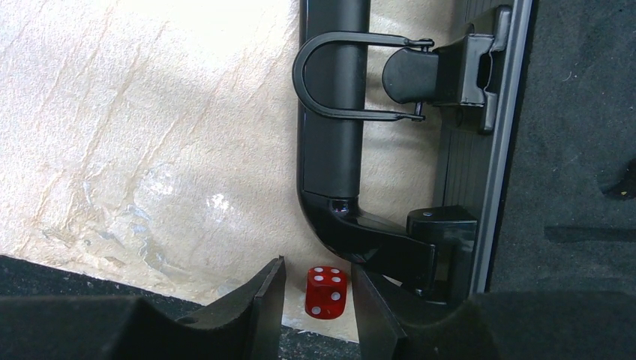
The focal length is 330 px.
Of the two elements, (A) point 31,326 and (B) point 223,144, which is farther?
(B) point 223,144

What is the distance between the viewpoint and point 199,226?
14.8 cm

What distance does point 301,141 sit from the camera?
127mm

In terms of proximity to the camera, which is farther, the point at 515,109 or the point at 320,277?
the point at 320,277

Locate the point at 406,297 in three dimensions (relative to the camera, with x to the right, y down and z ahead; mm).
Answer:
(23, 32, 92)

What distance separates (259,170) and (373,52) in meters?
0.069

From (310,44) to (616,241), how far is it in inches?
4.45

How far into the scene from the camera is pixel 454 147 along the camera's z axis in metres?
0.114

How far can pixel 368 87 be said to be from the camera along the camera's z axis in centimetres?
13.4

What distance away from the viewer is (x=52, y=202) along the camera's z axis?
144 mm

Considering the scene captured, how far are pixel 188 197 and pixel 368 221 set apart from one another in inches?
3.18

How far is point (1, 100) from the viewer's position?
134 mm

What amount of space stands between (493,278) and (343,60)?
0.085 metres

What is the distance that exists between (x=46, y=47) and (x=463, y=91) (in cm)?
15.8

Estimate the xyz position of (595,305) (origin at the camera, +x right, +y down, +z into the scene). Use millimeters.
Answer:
(28, 13, 33)

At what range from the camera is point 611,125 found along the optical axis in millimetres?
111

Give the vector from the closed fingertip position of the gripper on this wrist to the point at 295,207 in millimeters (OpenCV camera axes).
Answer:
(-10, -25, 1)

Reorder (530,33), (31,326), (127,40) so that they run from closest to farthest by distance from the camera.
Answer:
(31,326) < (530,33) < (127,40)

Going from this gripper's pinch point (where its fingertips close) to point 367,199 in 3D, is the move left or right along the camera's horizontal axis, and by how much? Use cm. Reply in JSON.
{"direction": "right", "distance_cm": 2.2}

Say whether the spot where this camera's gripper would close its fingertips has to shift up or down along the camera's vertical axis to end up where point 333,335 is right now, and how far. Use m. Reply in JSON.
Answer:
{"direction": "down", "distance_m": 0.040}

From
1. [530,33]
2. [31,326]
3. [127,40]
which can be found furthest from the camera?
[127,40]

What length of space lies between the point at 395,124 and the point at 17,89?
158 millimetres

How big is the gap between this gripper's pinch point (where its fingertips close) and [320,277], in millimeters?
6

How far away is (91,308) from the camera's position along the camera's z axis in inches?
1.29

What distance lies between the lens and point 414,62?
0.352 ft

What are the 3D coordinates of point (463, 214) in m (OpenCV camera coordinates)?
(0.045, 0.010, 0.103)

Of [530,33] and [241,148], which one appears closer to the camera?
[530,33]
